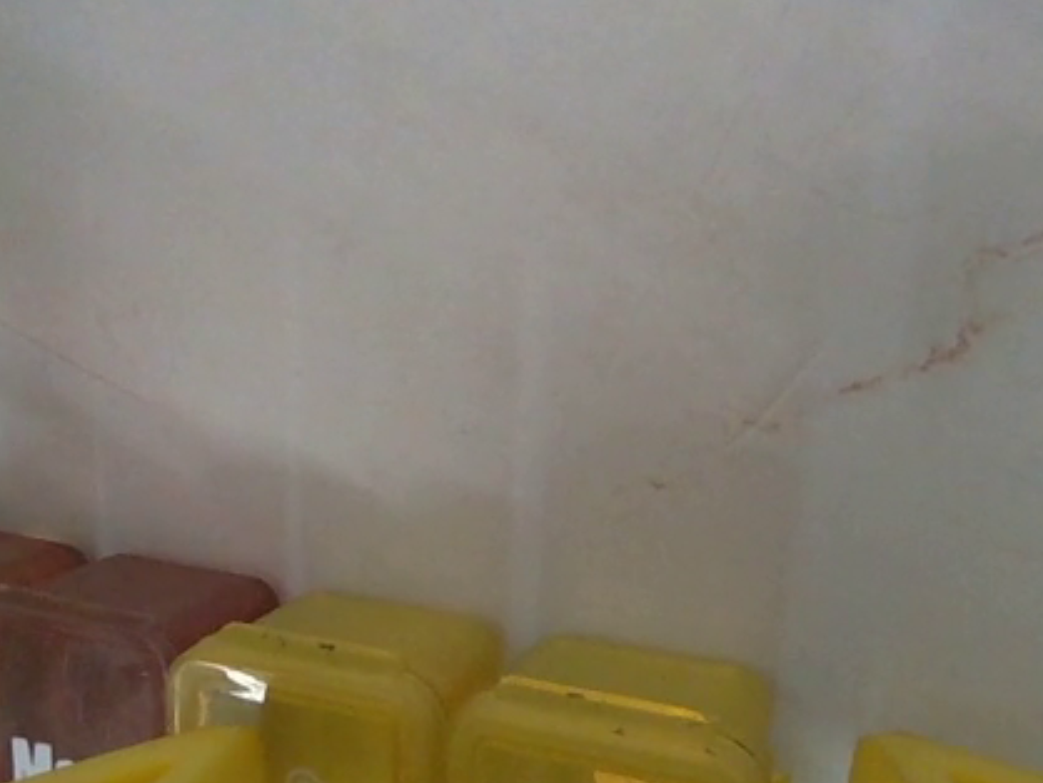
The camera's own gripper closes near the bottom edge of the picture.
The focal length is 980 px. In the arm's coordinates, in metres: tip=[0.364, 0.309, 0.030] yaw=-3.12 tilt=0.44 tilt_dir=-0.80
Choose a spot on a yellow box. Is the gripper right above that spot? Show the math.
Yellow box: pixel (350, 667)
Going straight down, the gripper lands at: (558, 776)
Error right in the image ≈ -0.019 m
Error up in the image ≈ 0.011 m
Image right, in the arm's axes = (cos(yaw), sin(yaw)) = (cos(-3.12), sin(-3.12)) = (-1.000, -0.022)
Image up, in the arm's axes = (-sin(yaw), cos(yaw)) = (0.022, -1.000)
Move = error right * image right + error up * image up = -0.019 * (-1.000, -0.022) + 0.011 * (0.022, -1.000) = (0.019, -0.011) m
New position = tip + move = (0.364, 0.309) + (0.019, -0.011) = (0.383, 0.298) m
Distance to move = sqrt(0.019^2 + (-0.011)^2) = 0.022 m
Lined up (within 0.02 m)? 0.022 >= 0.02, so no
